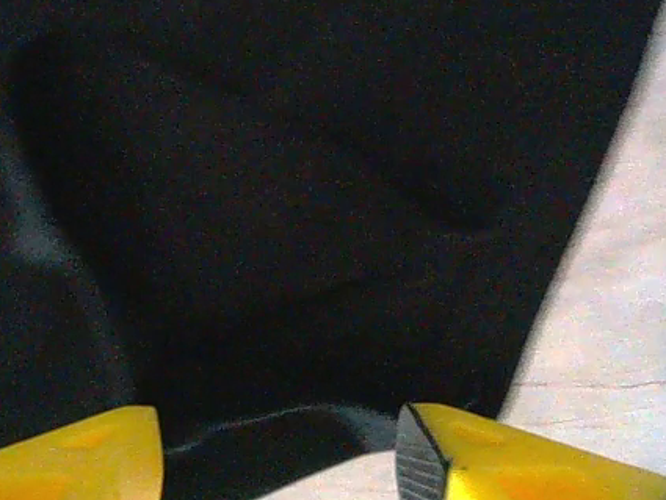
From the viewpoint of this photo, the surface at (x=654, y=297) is 15.3cm away.
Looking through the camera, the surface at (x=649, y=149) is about 14.2cm away.
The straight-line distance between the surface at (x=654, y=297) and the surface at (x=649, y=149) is 3.6cm.
